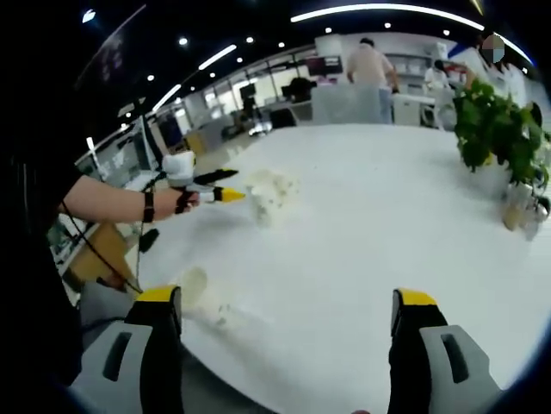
Question: Could you estimate how far the cups at pixel 271,197 is from the camera?
Answer: approximately 380 mm

Question: Could you estimate how far the spot at 162,284 is from the camera?
Answer: approximately 336 mm

Question: Could you estimate how far the spot at 243,172 is from the camera?
Answer: approximately 716 mm

Question: Could you estimate how far the spot at 178,176 is from the camera?
Answer: approximately 340 mm

Question: Could you estimate how far the spot at 421,115 is from the camera?
Answer: approximately 1790 mm

Question: Could you estimate how far the spot at 418,113 is from the camera?
Answer: approximately 1801 mm

